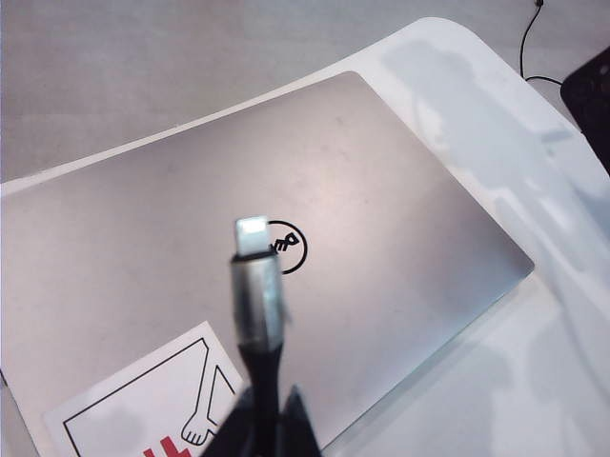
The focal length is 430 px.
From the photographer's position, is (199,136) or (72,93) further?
(72,93)

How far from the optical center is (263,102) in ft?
1.148

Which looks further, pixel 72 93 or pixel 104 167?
pixel 72 93

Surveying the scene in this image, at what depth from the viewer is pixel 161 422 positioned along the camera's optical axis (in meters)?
0.225

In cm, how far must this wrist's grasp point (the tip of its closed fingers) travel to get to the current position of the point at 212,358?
16.2

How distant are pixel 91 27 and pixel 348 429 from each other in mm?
1469

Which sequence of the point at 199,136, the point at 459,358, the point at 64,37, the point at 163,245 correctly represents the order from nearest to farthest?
1. the point at 163,245
2. the point at 459,358
3. the point at 199,136
4. the point at 64,37

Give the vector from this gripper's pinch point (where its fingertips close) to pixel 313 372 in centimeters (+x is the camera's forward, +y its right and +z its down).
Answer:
(15.9, 0.9, 4.6)

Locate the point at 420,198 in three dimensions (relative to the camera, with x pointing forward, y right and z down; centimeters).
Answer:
(33.6, 8.4, -2.4)

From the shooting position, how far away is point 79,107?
116.8 centimetres

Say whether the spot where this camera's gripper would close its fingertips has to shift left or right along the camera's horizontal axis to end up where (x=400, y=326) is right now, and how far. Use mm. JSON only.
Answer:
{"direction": "right", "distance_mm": 66}

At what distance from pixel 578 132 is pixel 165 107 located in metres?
1.072

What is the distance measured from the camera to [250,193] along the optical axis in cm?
30.5

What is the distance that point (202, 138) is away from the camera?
318mm

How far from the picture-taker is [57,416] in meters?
0.217

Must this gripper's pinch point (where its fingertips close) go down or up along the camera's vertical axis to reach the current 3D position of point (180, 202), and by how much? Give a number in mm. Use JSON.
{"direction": "up", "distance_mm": 56}

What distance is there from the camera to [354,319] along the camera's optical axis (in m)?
0.276

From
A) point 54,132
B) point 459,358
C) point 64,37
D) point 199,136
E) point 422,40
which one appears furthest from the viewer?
point 64,37

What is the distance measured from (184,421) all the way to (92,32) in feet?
4.654

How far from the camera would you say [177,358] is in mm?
242

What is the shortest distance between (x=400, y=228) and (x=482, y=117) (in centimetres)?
18.8

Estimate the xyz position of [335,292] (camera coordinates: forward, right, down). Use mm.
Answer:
(282, 14, 41)

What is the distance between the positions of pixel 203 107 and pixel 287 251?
1.084 m

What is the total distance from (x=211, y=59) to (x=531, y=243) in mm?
1243

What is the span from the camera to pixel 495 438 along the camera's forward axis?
27.5 centimetres

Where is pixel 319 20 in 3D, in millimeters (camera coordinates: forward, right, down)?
(1572, 24, -758)

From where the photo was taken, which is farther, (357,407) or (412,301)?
(412,301)
